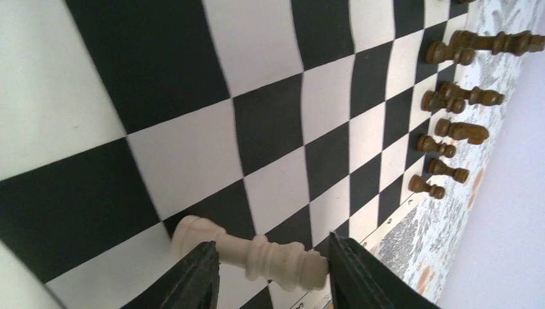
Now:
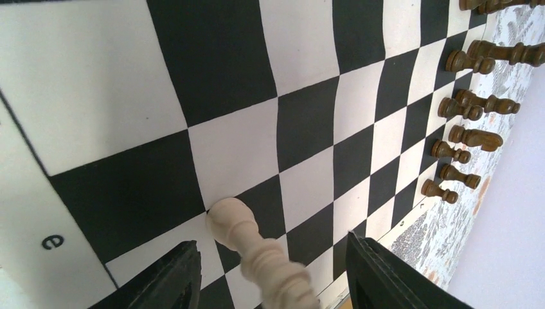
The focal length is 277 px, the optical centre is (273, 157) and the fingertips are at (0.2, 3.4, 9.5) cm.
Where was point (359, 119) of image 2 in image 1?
[331, 117]
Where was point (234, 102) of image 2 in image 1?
[180, 105]
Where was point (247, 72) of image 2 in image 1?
[192, 73]
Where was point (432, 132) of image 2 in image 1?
[416, 126]
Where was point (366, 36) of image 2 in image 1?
[331, 29]
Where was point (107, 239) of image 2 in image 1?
[43, 258]
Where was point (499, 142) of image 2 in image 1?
[485, 135]
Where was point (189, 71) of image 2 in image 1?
[122, 74]
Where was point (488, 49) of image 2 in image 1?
[470, 39]
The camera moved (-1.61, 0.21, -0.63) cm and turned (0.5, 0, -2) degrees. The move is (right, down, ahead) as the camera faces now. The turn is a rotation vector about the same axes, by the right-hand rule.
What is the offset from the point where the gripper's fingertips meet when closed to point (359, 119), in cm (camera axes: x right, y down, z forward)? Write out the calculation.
In image 1: (331, 117)
Lens distortion: small
Without the rotation = (331, 117) rotated by (-0.5, 0, 2) degrees = (332, 122)
Shift in x = 332 - 359 = -27 px
Pixels from centre = 332 - 273 = 59 px
Depth = (focal length × move right - pixels from centre × move ahead) / shift = (277 × (-1.61) - 59 × (-0.63)) / (-27) = (-445.97 - (-37.17)) / (-27) = -408.8 / (-27) = 15.1 cm
Right of the camera = (x - centre x) × depth / focal length = (359 - 273) × 15.1 / 277 = 4.7 cm
Down from the camera = (y - centre y) × depth / focal length = (119 - 157) × 15.1 / 277 = -2.1 cm
From the fingertips = (right, down, depth) - fingertips = (4.7, -2.1, 15.1) - (0.2, 3.4, 9.5) = (4.5, -5.5, 5.6) cm
Would the fingertips close on that exact spot? no
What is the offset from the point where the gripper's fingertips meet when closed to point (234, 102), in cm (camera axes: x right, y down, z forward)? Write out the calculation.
In image 1: (180, 105)
Lens distortion: small
Without the rotation = (180, 105) rotated by (-0.5, 0, 2) degrees = (182, 104)
Shift in x = 182 - 234 = -52 px
Pixels from centre = 182 - 273 = -91 px
Depth = (focal length × move right - pixels from centre × move ahead) / shift = (277 × (-1.61) - (-91) × (-0.63)) / (-52) = (-445.97 - 57.33) / (-52) = -503.3 / (-52) = 9.7 cm
Right of the camera = (x - centre x) × depth / focal length = (234 - 273) × 9.7 / 277 = -1.4 cm
Down from the camera = (y - centre y) × depth / focal length = (102 - 157) × 9.7 / 277 = -1.9 cm
From the fingertips = (right, down, depth) - fingertips = (-1.4, -1.9, 9.7) - (0.2, 3.4, 9.5) = (-1.6, -5.3, 0.2) cm
Would the fingertips close on that exact spot? no
